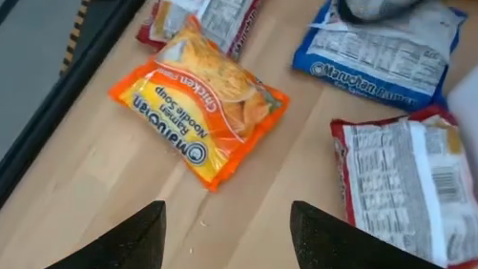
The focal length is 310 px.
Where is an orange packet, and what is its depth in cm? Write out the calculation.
Location: (202, 101)
Endpoints: (155, 55), (252, 147)
Span in pixels = sqrt((252 - 155)^2 + (147 - 55)^2) = 134 px
True span: about 13.3 cm
Depth = focal length * true span / span in pixels = 310 * 13.3 / 134 = 30.8 cm
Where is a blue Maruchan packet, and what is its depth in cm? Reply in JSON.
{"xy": [383, 61], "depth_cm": 29.8}
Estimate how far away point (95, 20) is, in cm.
140.5
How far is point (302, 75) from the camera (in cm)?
33.5
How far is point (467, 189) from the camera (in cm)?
25.6
